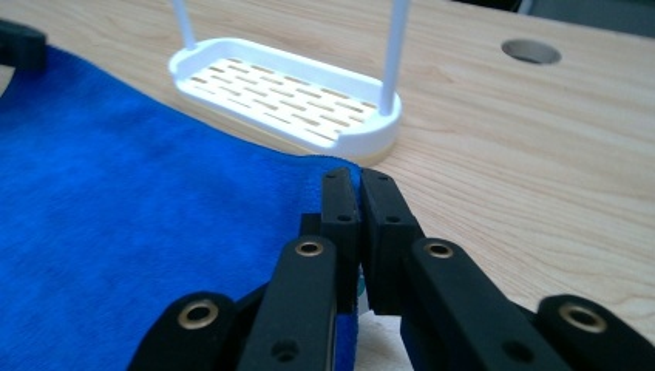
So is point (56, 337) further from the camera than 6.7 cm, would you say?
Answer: Yes.
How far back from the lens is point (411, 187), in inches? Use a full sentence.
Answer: The range from the camera to point (411, 187) is 7.2 in.
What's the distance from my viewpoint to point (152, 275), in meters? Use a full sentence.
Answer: In this image, the depth of point (152, 275) is roughly 0.142 m.
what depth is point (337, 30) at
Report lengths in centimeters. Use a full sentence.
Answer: From where the picture was taken, point (337, 30) is about 32.5 cm away.
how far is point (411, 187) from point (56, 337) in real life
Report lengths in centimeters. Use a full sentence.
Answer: From point (56, 337) to point (411, 187) it is 17.2 cm.
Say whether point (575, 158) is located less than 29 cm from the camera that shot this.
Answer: Yes.
